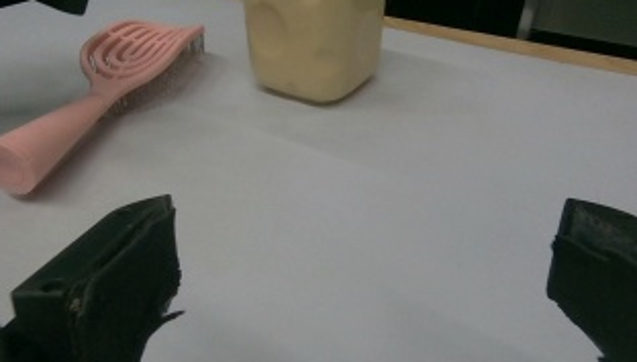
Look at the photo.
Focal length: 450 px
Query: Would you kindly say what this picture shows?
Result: It shows a pink hairbrush and a cream-coloured, cup-like object on a pale surface, with two dark gripper fingers in the foreground.
Query: Estimate, in the real 3D scene, the distance from the brush at column 90, row 105 to the point at column 284, row 25. No need to be exact. Don't use digits.
Result: five inches
Query: What's the camera's distance to the point at column 284, row 25? No need to be exact. Don't use digits.
Result: twelve inches
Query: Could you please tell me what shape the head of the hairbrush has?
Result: The brush head is broad and flared, with curved open slots in its back.
Query: In terms of depth, which comes first from the camera: the point at column 211, row 31 or the cup at column 315, row 17?
Result: the cup at column 315, row 17
Query: Answer this for the image: the point at column 488, row 48 closer to the camera than the brush at column 90, row 105? Reply YES or NO.
Result: NO
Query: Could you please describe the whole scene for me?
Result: Two dark gripper fingers reach in at the lower left and lower right over a pale, mostly empty surface. A pink hairbrush lies at the left, and a cream object with rounded corners and dimpled sides stands near the top, partly cut off. Beyond the light brown edge of the surface, the background is dark.
